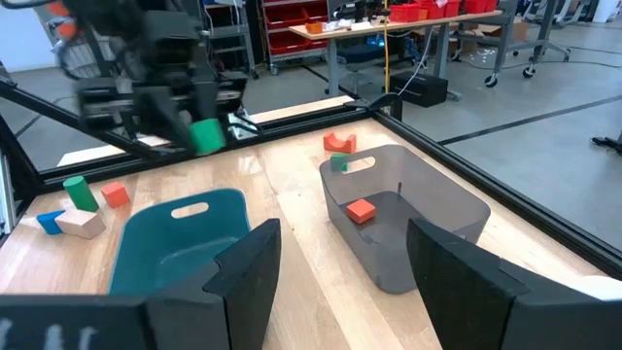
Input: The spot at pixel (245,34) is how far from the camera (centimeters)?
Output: That's 343.6 cm.
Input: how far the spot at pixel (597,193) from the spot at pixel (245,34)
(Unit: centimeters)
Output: About 332.9 cm, straight-line.
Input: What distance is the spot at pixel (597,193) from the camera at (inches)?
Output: It's about 61.3 in away.
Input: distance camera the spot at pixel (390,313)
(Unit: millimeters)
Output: 329 mm.
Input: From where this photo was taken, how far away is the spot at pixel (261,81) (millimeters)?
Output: 3535 mm.
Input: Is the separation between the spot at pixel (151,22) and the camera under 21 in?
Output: yes
